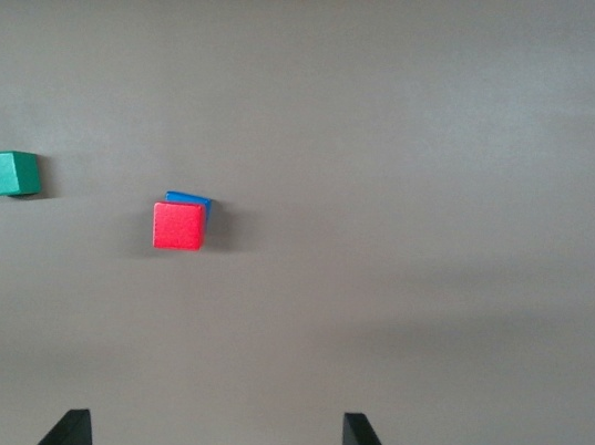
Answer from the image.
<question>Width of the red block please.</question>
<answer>0.053 meters</answer>
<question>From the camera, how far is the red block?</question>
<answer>0.454 meters</answer>
